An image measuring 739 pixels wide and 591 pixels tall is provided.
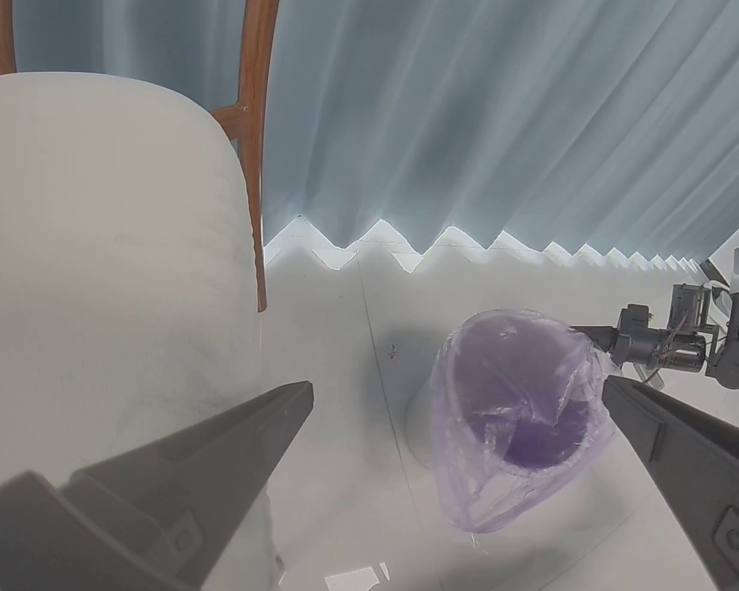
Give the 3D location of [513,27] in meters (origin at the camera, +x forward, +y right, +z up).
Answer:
(0.378, 0.232, 0.471)

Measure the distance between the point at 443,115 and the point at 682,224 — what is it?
3.704 feet

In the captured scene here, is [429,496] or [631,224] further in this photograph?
[631,224]

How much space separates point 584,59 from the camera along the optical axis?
406 mm

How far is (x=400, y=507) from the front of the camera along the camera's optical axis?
47.4 cm

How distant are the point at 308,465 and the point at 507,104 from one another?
2.371ft

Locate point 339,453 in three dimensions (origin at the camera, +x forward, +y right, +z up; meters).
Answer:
(0.502, -0.057, -0.256)

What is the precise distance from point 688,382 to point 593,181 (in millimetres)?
826

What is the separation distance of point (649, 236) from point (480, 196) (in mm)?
791

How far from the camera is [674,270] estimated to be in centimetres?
111.3

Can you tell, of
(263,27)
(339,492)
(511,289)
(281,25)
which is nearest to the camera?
(263,27)

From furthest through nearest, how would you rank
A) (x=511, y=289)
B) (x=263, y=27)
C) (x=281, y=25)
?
(x=511, y=289) > (x=281, y=25) > (x=263, y=27)

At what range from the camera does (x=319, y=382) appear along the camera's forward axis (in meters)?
0.562

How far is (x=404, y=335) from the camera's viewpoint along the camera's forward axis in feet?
2.138

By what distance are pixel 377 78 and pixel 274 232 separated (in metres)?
0.408

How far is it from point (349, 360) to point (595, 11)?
0.815 meters

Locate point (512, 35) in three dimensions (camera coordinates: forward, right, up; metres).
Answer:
(0.388, 0.233, 0.462)

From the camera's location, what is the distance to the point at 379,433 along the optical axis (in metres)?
0.531

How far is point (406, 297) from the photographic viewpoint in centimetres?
70.9

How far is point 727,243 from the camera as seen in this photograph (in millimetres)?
1088

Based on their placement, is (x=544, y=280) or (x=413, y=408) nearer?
(x=413, y=408)

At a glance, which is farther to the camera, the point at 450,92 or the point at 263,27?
the point at 450,92

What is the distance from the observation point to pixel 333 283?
2.236 ft
